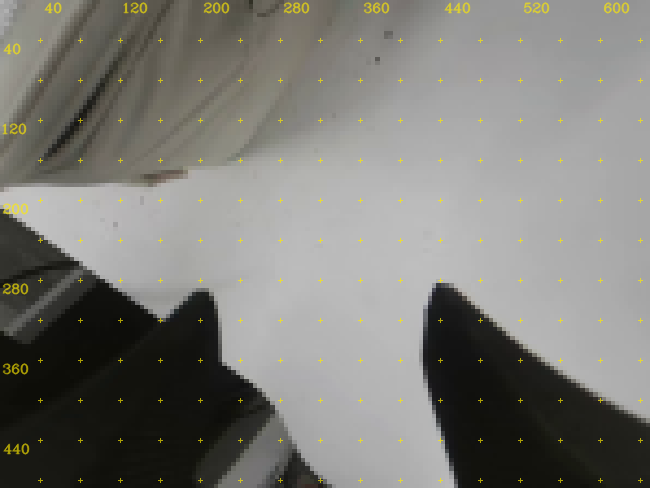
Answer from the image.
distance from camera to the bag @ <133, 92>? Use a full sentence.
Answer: The estimated depth of the bag @ <133, 92> from the camera is 0.142 m.
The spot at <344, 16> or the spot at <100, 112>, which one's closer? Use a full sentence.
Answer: In this photo, of the spot at <100, 112> and the spot at <344, 16>, the one closer to the camera is the spot at <100, 112>.
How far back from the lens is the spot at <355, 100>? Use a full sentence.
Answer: The estimated depth of the spot at <355, 100> from the camera is 0.232 m.
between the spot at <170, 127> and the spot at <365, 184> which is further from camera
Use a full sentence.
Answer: Comparing how far the spot at <170, 127> and the spot at <365, 184> are from the camera, the farther is the spot at <365, 184>.
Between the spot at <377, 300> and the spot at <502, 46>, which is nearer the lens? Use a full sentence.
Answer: Between the spot at <502, 46> and the spot at <377, 300>, the one closer to the camera is the spot at <502, 46>.
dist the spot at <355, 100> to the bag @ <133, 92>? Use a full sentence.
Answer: A straight line from the spot at <355, 100> to the bag @ <133, 92> would be 0.115 m long.
